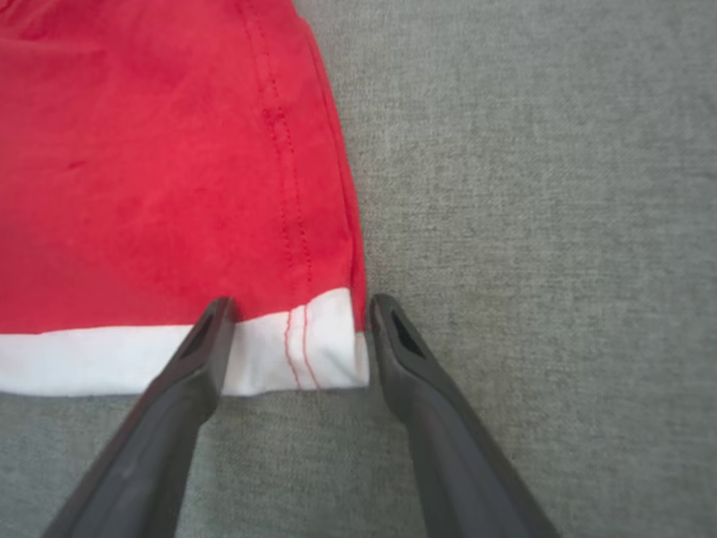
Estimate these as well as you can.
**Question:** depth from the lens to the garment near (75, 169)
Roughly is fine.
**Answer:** 0.11 metres

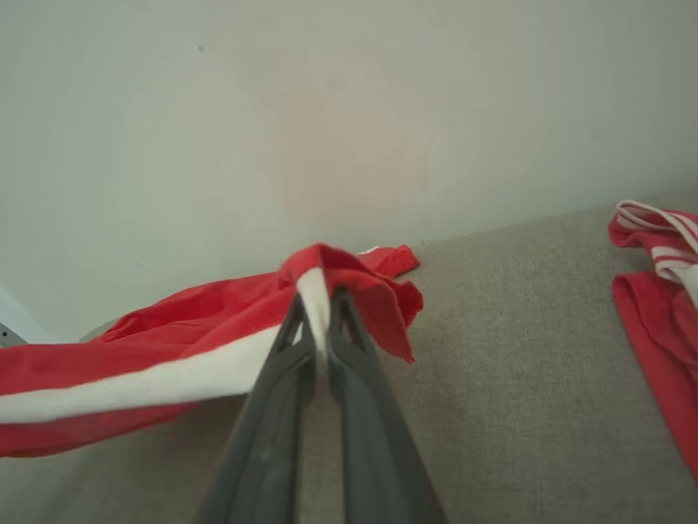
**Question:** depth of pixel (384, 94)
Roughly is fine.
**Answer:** 0.35 metres

